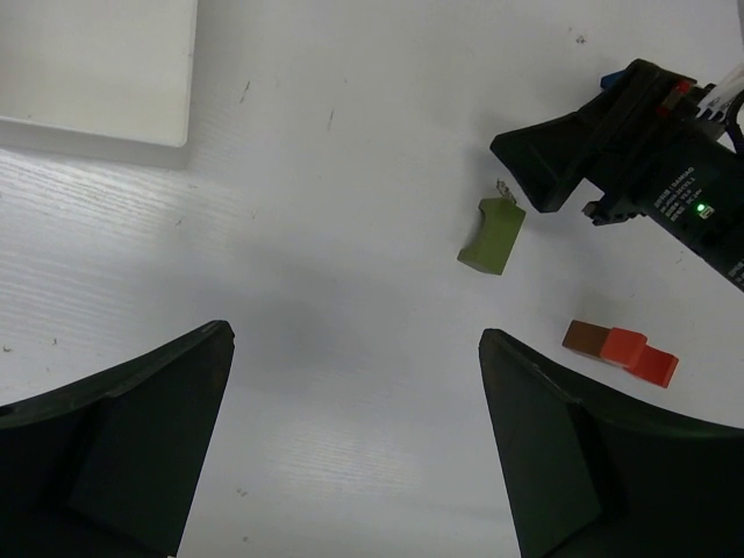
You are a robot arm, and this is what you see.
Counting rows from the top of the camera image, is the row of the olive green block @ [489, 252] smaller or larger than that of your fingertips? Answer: smaller
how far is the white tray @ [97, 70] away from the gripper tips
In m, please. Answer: approximately 0.262 m
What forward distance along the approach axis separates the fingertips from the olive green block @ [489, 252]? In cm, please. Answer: approximately 18.1 cm
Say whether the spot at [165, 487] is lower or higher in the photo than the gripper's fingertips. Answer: lower
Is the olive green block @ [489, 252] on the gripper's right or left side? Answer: right
